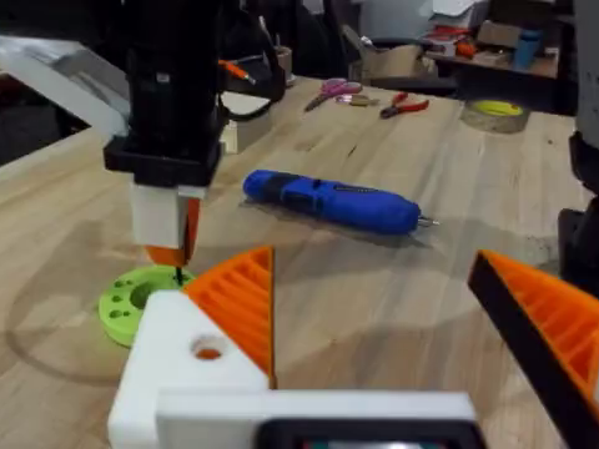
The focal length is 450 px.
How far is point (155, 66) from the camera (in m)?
0.258
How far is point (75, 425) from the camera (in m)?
0.310
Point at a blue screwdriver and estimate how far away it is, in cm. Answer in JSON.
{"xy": [370, 210], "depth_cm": 48.4}
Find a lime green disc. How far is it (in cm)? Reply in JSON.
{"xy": [122, 301], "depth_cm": 38.2}
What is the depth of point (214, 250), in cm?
47.9
